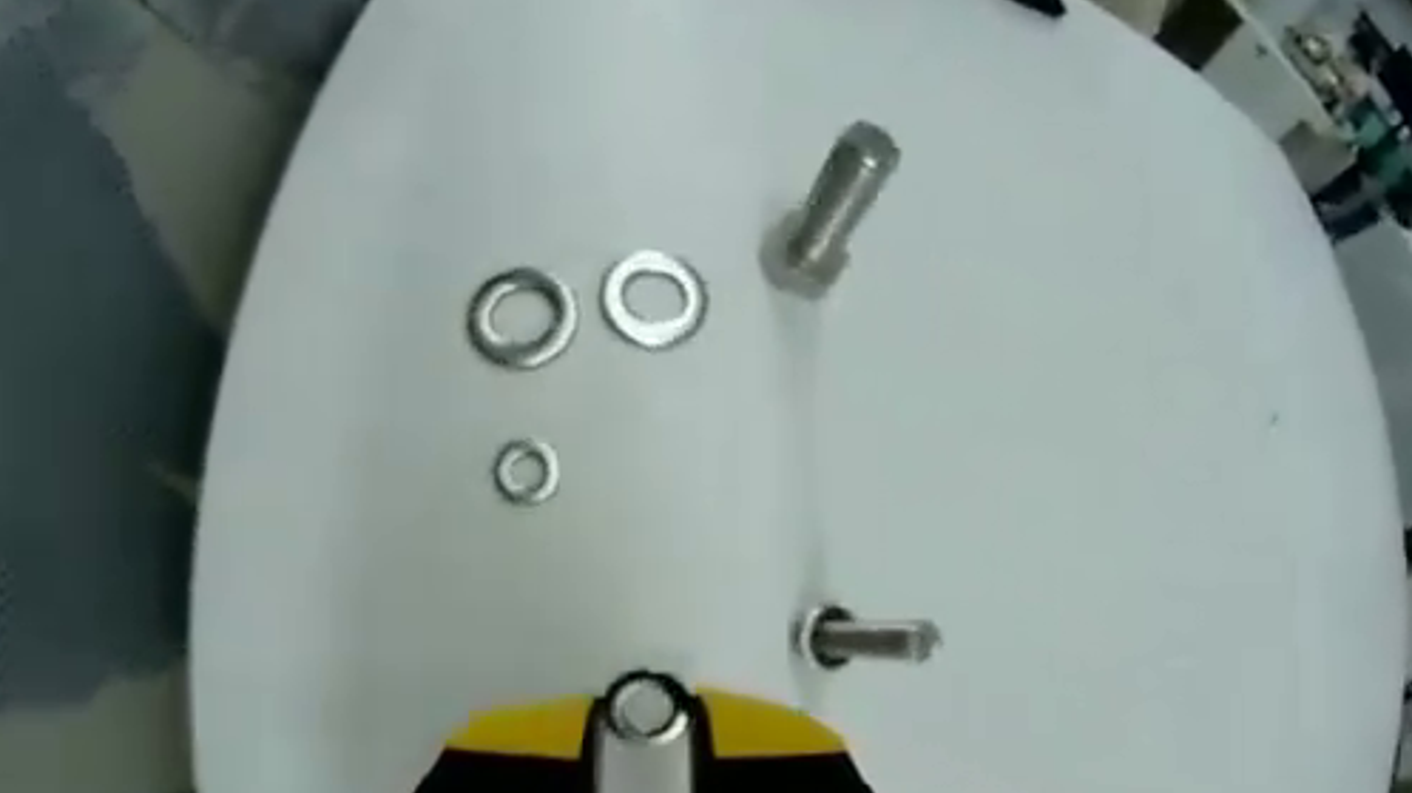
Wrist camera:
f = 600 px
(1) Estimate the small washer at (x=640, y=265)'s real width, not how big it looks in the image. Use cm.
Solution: 3.5cm
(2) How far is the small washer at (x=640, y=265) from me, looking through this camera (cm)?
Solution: 20.3cm
